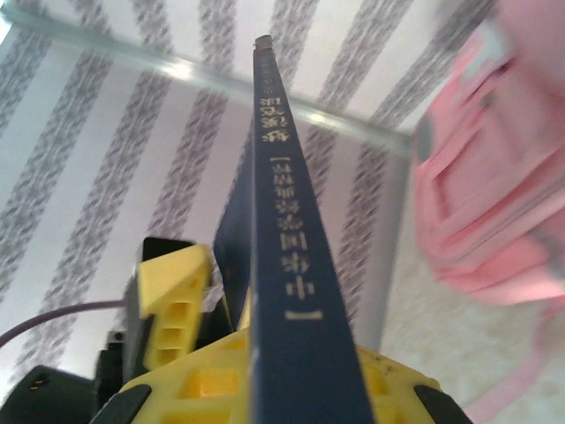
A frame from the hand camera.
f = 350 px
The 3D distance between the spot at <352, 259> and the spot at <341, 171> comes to 205 mm.
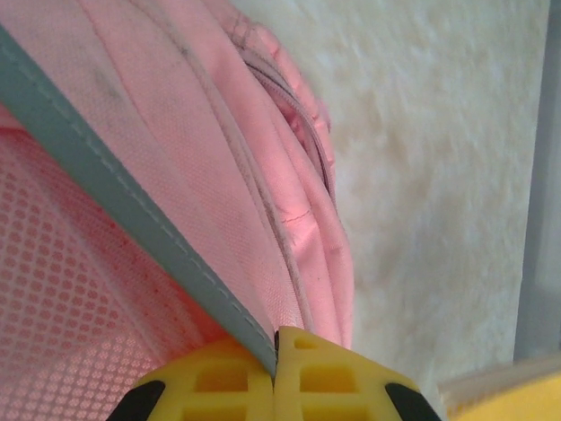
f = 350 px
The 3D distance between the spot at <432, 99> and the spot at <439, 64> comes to 36 mm.
